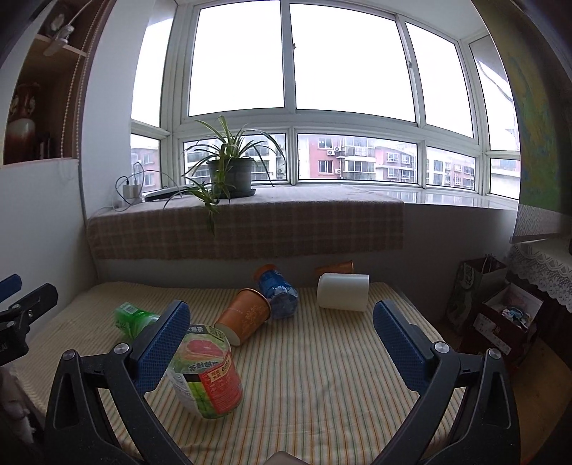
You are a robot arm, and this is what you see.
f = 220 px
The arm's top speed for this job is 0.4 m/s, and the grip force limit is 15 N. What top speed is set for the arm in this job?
The arm's top speed is set to 0.4 m/s.

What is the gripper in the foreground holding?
Nothing

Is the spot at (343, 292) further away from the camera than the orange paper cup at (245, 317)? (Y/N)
Y

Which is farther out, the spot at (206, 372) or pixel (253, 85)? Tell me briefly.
Pixel (253, 85) is further.

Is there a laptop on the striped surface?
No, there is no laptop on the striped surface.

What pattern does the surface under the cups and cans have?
It has a pattern of thin stripes.

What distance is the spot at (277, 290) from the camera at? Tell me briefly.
The depth is 0.380 m.

